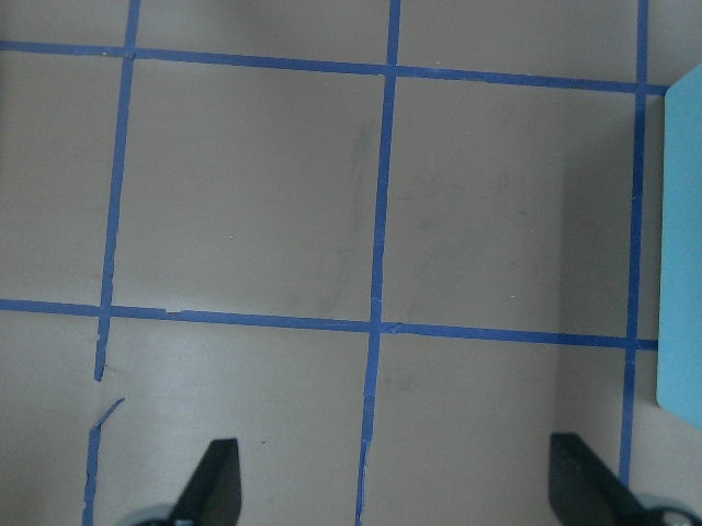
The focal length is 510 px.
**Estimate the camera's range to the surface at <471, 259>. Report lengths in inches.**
18.5

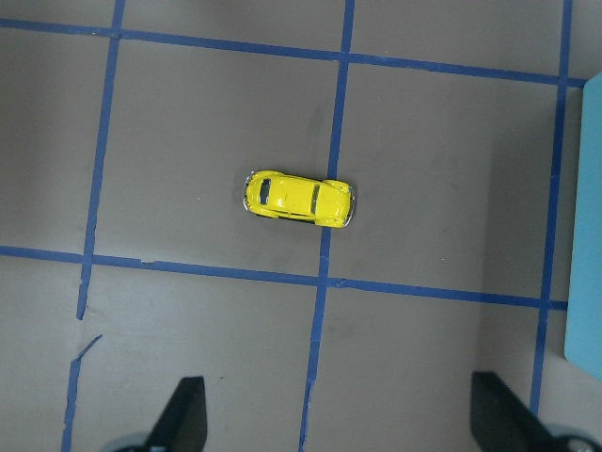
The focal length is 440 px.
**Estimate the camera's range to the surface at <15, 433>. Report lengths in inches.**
17.8

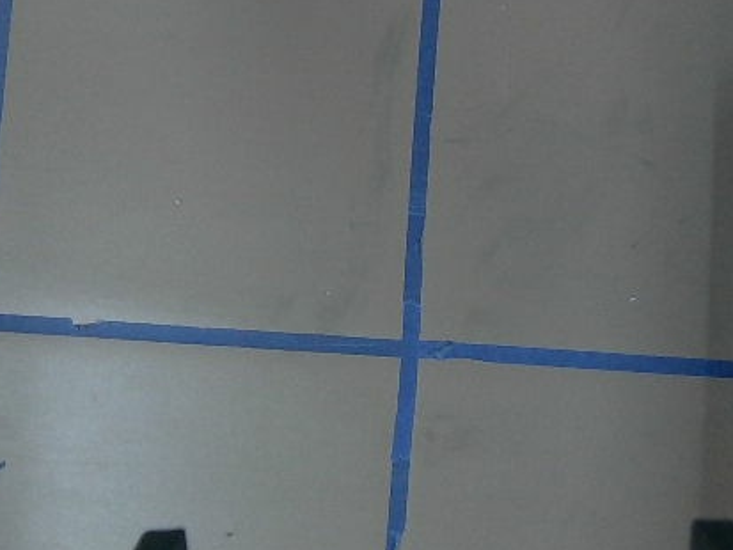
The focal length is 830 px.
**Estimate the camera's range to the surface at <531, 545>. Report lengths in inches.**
18.6

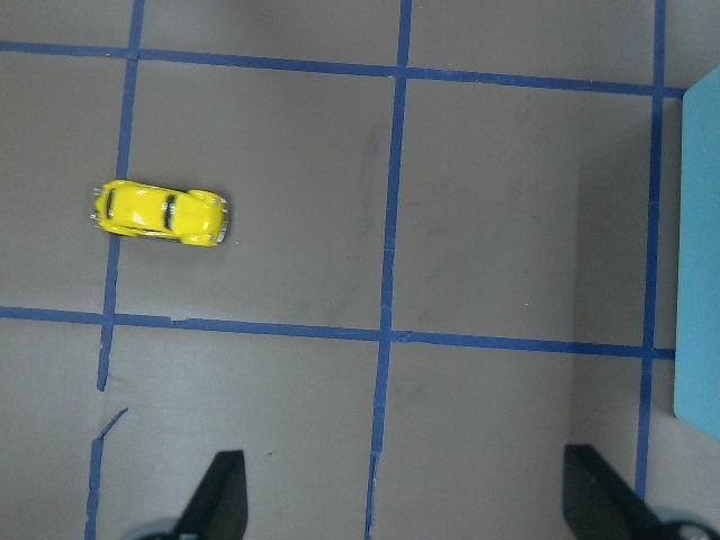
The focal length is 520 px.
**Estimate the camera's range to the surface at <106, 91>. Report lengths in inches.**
18.5

